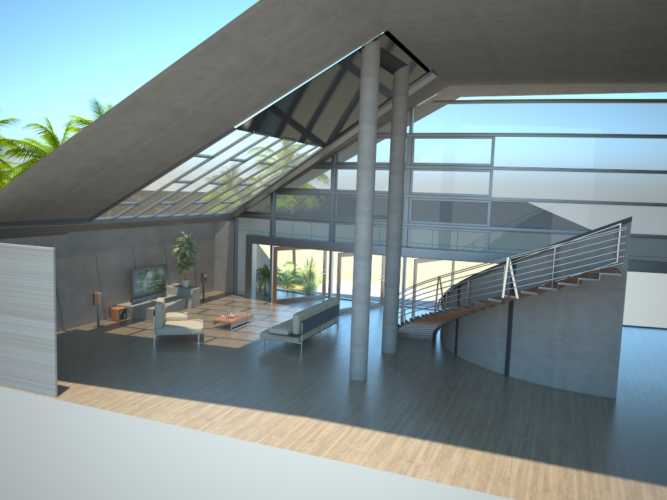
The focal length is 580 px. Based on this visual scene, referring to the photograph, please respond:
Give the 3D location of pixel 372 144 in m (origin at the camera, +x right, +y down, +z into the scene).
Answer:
(0.78, -2.12, 11.65)

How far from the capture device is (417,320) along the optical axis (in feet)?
44.2

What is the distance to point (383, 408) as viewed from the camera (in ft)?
34.8

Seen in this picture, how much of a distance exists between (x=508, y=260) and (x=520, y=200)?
244 inches

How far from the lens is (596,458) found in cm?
888

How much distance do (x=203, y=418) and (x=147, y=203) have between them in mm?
7186

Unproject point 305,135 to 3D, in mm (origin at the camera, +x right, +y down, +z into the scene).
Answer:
(-756, -3051, 15417)

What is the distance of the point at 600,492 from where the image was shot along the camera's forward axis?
7.83 m

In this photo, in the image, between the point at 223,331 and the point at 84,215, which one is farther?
the point at 223,331

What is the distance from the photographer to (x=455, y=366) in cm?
1332

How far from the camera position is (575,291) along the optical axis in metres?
11.7

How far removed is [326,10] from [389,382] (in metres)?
7.31

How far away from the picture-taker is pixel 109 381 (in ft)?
37.9

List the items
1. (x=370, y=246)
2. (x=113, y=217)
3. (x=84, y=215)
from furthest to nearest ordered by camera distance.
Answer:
(x=113, y=217) → (x=84, y=215) → (x=370, y=246)

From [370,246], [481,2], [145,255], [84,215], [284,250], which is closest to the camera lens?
[481,2]

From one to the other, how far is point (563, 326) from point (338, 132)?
817 centimetres

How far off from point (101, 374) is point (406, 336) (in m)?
7.93

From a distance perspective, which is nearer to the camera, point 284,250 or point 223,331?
point 223,331

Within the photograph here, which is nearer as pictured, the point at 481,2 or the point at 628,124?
the point at 481,2

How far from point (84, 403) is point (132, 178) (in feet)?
16.7

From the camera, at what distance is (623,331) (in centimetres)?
1743

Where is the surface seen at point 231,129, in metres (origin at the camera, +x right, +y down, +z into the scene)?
(-2.24, -2.64, 12.68)

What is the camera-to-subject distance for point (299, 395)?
36.5 ft
